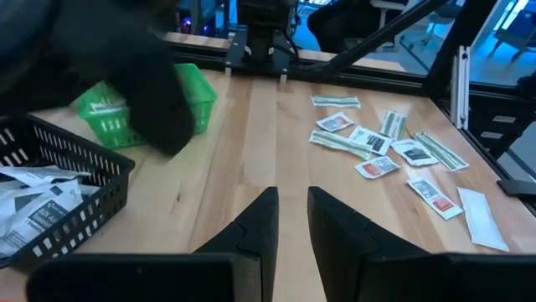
If the arm reached for the image centre instead of the thin white packet near (487, 237), which way would it need to shift to reach the thin white packet near (487, 237), right or left?
A) right
B) left
A) right
Measuring the thin white packet near (487, 237)'s sideways offset from the gripper along the camera's left-to-right axis, is it negative or positive?
A) positive
B) negative
A) positive
After a left-right mirror of this image, would the part of the green bin near (114, 131) sit in the left or right half?
A) right
B) left
A) right
